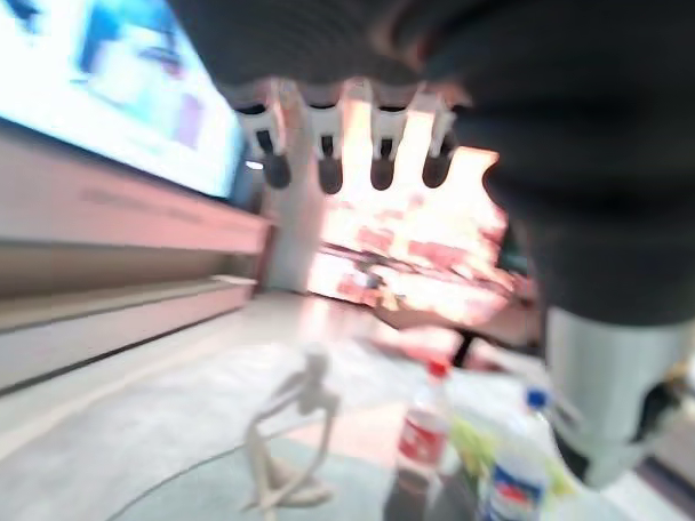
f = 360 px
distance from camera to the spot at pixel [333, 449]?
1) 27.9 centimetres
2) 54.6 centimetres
2
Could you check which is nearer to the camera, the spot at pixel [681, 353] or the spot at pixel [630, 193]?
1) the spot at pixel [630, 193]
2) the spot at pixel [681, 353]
1
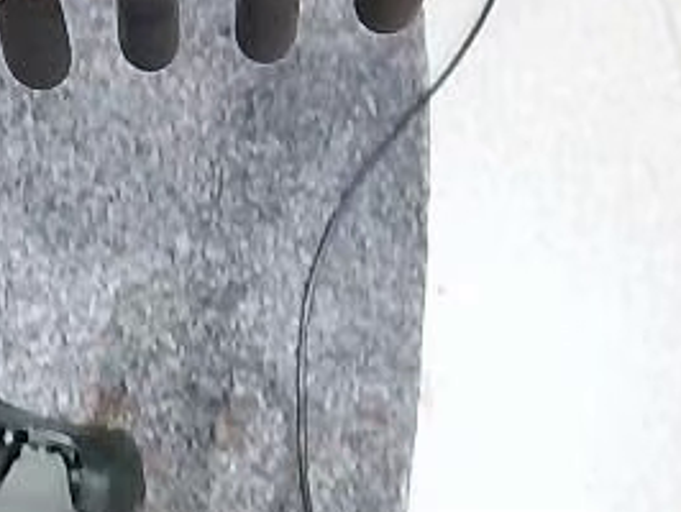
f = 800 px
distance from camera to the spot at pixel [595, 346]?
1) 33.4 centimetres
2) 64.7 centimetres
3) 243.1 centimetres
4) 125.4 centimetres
2
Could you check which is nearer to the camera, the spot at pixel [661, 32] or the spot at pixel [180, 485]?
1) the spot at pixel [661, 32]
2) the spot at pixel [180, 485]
2
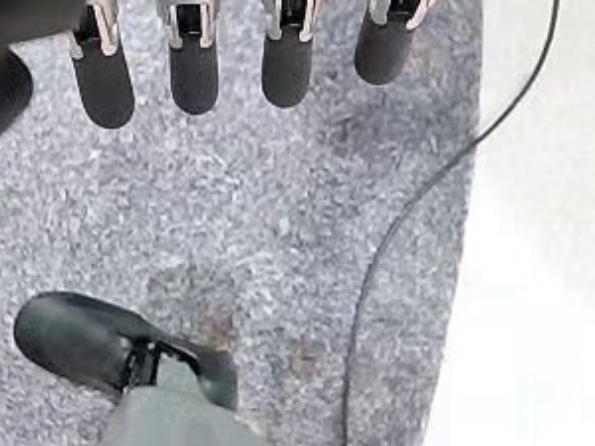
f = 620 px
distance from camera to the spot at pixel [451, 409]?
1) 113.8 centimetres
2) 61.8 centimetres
2
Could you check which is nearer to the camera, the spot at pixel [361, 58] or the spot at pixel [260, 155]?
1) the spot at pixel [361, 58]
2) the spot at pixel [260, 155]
1
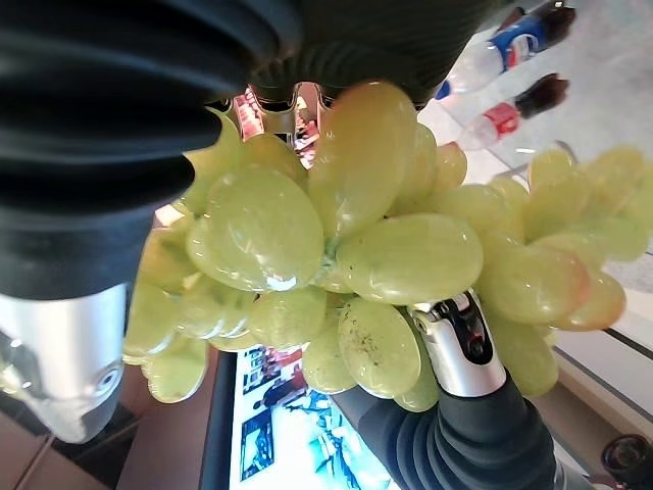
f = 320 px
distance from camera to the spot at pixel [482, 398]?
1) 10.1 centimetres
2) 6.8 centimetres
1
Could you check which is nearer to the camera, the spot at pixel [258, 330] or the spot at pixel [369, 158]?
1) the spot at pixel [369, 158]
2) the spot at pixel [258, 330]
1
